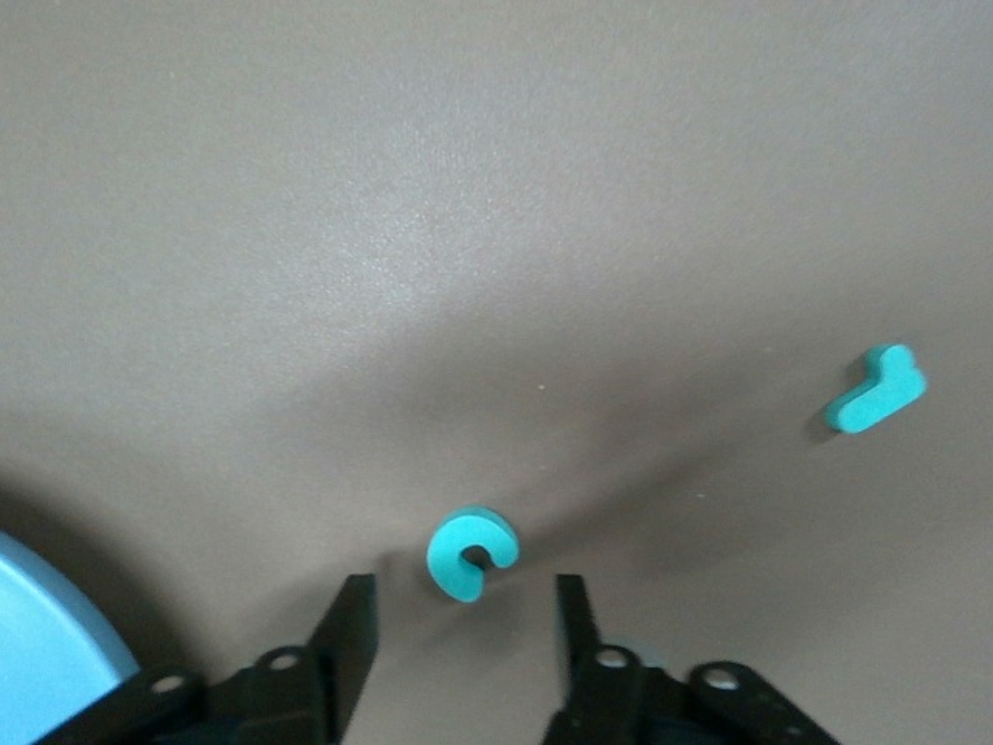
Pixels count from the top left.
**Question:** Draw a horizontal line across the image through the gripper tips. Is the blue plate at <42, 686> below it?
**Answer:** yes

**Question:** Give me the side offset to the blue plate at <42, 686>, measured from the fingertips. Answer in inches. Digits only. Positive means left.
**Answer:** +4.7

